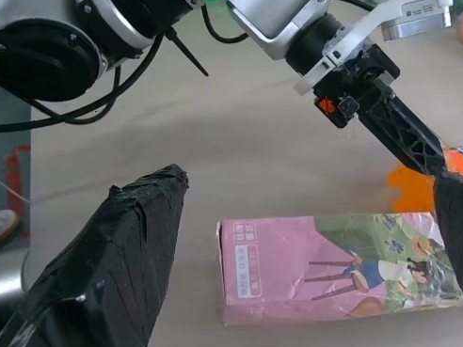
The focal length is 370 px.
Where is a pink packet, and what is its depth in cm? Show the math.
Position in the image: (293, 269)
Edge pixels: (337, 217), (342, 318)
Size in the image = √((342 − 337)² + (318 − 217)²) = 101 px
Real size ≈ 5.9 cm
Depth = focal length × real size / size in the image = 370 × 5.9 / 101 = 21.6 cm
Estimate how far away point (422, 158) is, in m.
0.262
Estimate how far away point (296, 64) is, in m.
0.270
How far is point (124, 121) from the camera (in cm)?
37.1
